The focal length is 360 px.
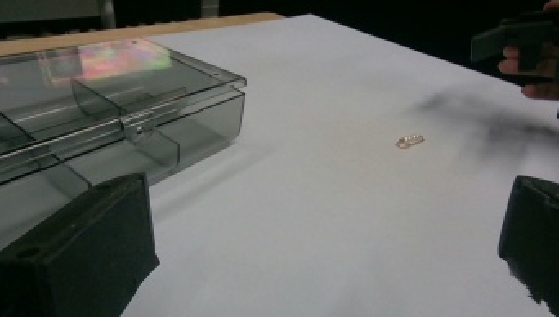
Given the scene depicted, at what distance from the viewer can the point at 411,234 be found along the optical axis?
229mm

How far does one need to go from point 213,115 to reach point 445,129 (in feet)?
0.842

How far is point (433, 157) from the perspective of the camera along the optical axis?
0.319m

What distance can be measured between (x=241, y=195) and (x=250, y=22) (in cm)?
49.1

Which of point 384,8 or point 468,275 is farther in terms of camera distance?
point 384,8

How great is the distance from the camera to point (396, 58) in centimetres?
57.9

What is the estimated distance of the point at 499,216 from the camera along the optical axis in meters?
0.260

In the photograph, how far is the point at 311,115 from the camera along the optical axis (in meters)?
0.353

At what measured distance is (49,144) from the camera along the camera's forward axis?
17.2 centimetres

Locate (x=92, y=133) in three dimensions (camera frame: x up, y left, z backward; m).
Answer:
(0.013, 0.096, -0.185)

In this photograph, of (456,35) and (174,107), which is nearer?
(174,107)

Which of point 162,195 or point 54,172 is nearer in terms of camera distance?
point 54,172

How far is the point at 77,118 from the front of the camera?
278 millimetres

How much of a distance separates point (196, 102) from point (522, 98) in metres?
0.499

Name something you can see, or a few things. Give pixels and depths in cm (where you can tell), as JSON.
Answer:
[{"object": "box", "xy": [69, 131]}, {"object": "pin", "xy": [411, 141], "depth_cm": 33.7}]

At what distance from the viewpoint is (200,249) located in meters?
0.195

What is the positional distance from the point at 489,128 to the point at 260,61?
0.286 m

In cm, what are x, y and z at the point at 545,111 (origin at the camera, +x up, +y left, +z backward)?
(6.5, -37.1, -48.2)
